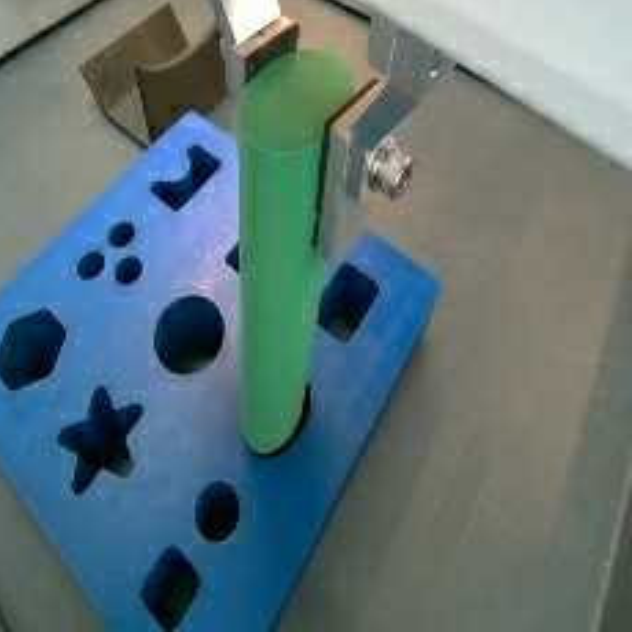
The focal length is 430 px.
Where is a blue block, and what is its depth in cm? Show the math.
Pixel: (103, 380)
Edge pixels: (17, 278), (339, 497)
Size in pixels = sqrt((339 - 17)**2 + (497 - 278)**2) = 389 px
Physical size ~ 23.0 cm
Distance from the camera = focal length * physical size / size in pixels = 430 * 23.0 / 389 = 25.4 cm
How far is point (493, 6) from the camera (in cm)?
6.5
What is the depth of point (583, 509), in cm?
26.2
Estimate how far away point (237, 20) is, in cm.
12.0
